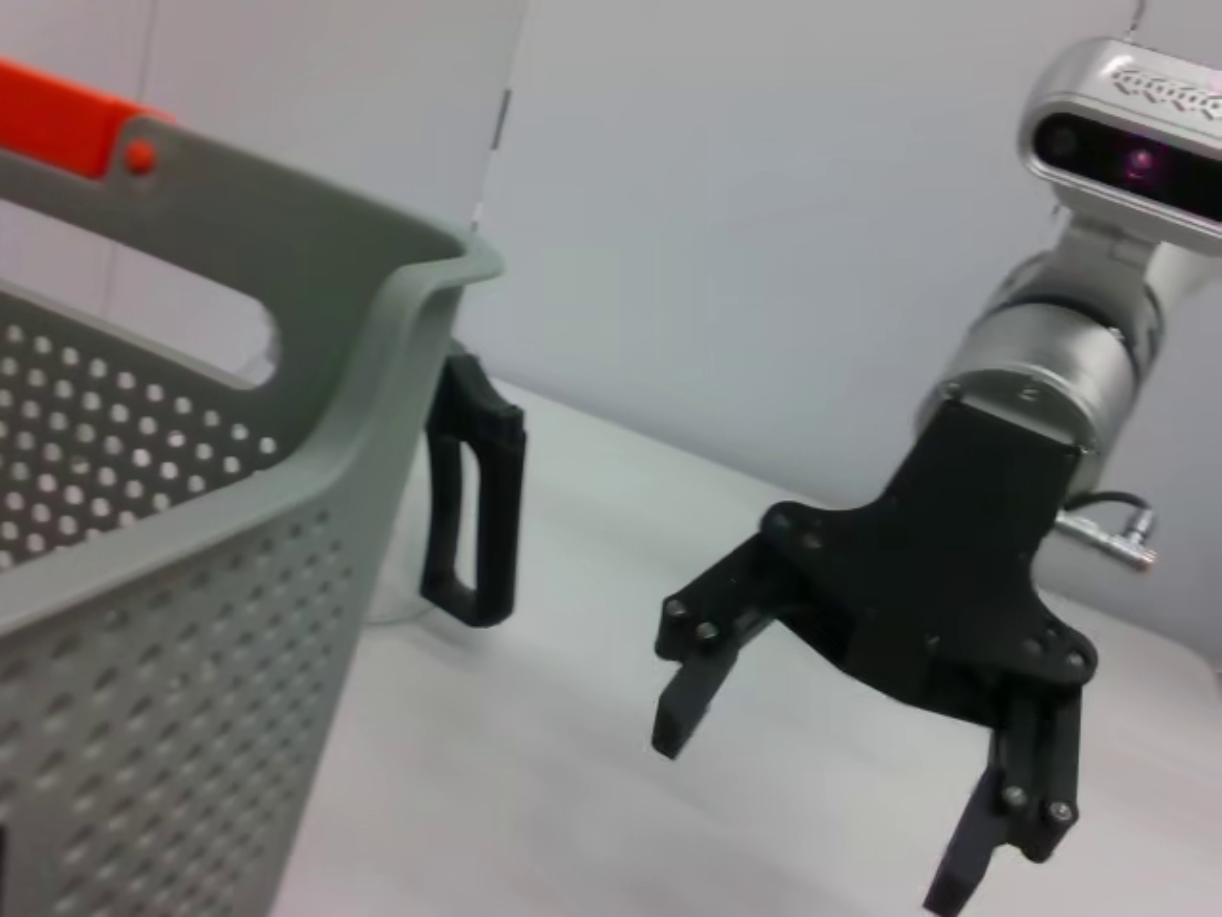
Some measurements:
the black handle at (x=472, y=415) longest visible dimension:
0.10 metres
